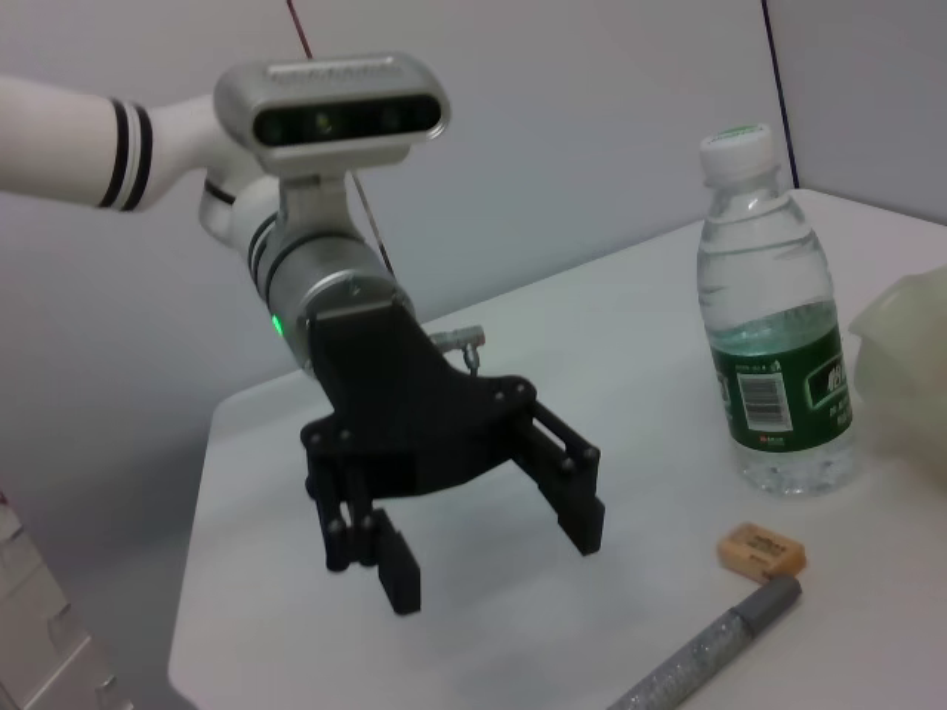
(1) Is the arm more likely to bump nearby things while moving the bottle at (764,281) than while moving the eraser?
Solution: yes
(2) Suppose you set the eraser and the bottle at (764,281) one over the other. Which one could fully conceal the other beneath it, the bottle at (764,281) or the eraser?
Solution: the bottle
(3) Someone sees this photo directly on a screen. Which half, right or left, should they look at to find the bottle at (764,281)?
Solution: right
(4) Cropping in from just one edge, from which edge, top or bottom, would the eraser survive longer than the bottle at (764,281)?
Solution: top
